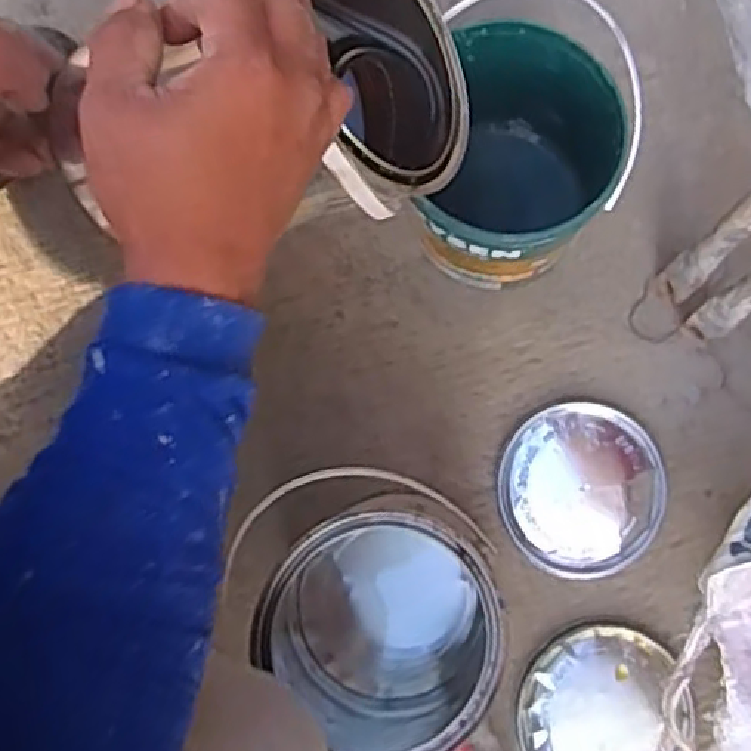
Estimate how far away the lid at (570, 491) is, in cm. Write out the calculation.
Edges: (582, 400), (582, 581)
Real size ≈ 16.2 cm
Size in pixels = 581 - 400 = 181 px
Focal length ≈ 860 px
Distance from the camera = focal length · real size / size in pixels = 860 · 16.2 / 181 = 77.0 cm
